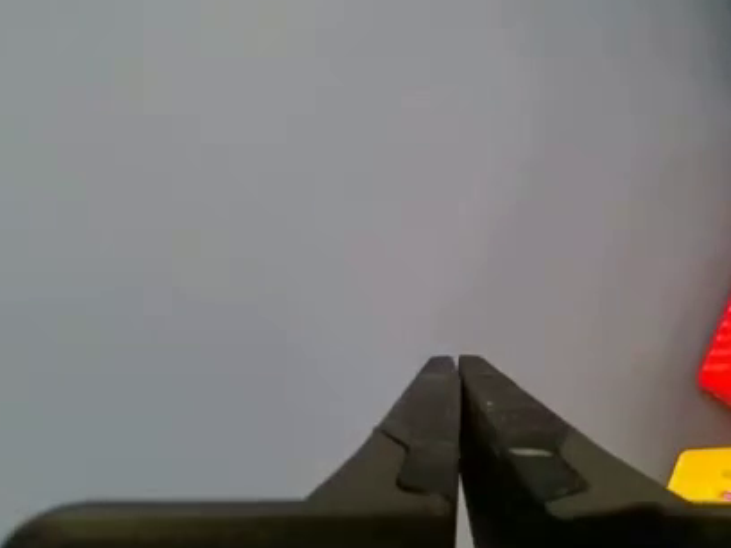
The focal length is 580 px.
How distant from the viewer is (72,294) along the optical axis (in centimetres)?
20.3

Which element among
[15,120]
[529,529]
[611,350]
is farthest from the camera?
[611,350]

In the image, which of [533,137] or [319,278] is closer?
[319,278]

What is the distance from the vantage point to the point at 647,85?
0.825 ft

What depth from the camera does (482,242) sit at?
0.229 m

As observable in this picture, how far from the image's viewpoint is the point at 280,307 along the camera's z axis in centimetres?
21.4

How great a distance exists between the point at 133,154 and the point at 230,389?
0.090m

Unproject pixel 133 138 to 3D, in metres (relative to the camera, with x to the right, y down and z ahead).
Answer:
(-0.082, -0.048, 0.213)

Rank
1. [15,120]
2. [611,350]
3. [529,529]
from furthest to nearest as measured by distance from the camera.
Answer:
[611,350]
[15,120]
[529,529]

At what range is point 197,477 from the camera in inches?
7.93

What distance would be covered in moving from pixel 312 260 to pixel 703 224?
17.1 centimetres

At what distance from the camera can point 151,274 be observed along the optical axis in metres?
0.208

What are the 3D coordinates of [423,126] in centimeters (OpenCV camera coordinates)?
(2.3, -5.8, 23.2)

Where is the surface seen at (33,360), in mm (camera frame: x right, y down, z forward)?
(-110, 29, 198)

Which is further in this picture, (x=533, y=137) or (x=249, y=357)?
(x=533, y=137)

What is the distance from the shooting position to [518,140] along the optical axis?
0.780 feet

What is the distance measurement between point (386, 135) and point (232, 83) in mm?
60

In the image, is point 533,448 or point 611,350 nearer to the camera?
point 533,448

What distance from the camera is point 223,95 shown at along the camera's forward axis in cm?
22.0

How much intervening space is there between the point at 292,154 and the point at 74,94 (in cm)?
7.8

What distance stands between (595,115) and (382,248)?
0.111m

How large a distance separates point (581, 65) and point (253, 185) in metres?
0.148

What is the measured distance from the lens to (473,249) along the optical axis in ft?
0.749
